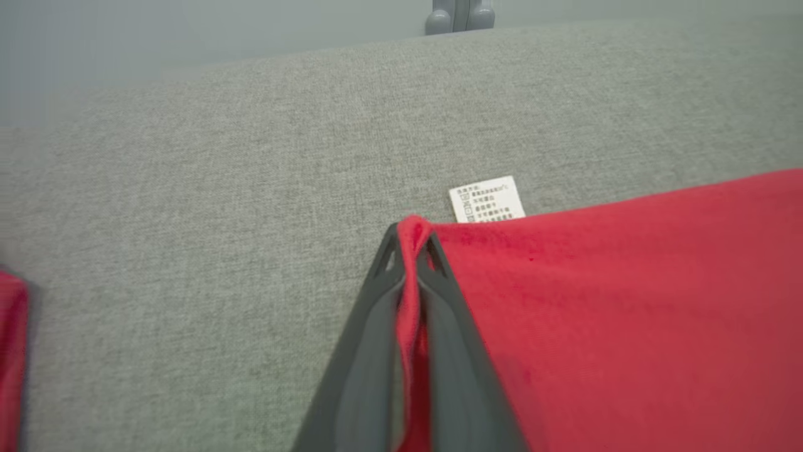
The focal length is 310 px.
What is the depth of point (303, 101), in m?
0.16
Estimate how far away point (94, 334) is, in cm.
10.2
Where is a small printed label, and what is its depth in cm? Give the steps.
Position in the image: (487, 199)
Edges: (453, 209), (519, 195)
Size in the image = sqrt((519 - 453)^2 + (209 - 195)^2) = 67 px
Real size: about 2.6 cm
Distance from the camera = focal length * real size / size in the image = 310 * 2.6 / 67 = 12.0 cm
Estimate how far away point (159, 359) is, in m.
0.10
